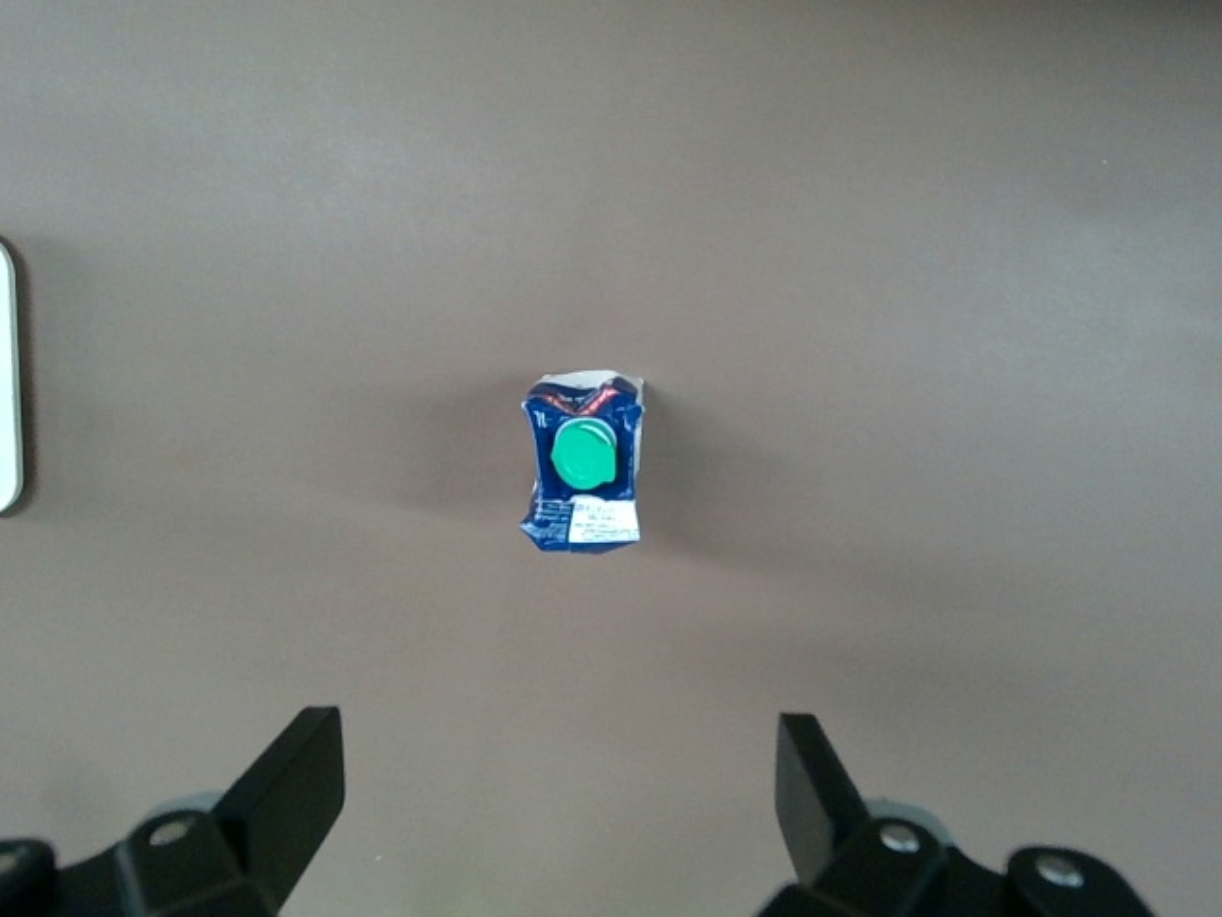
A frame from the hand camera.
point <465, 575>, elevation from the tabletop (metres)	0.00
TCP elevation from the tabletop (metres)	0.40
